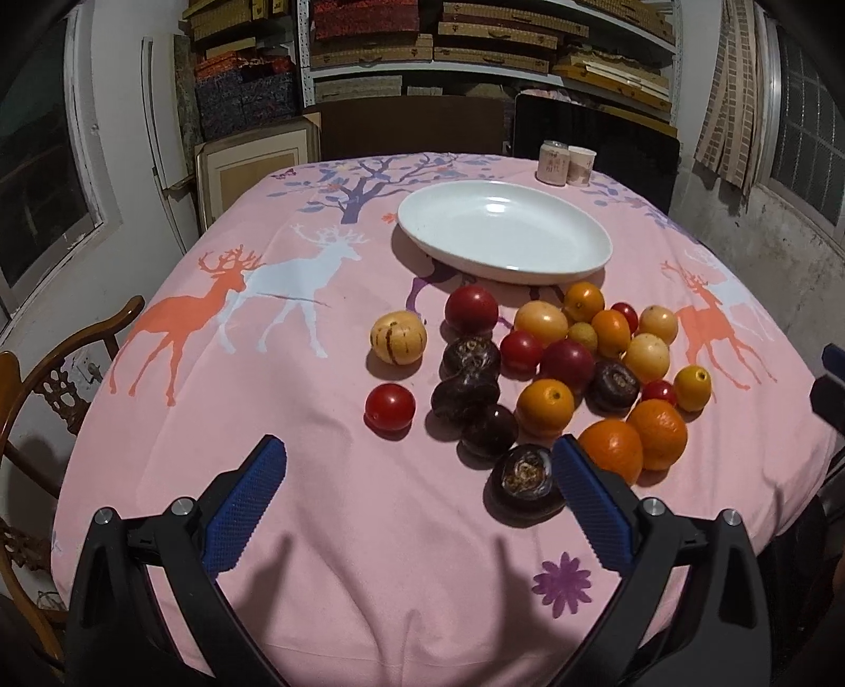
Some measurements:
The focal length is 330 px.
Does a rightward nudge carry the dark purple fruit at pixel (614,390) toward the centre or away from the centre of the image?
away from the centre
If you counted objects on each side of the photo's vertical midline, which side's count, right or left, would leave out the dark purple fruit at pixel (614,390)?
left
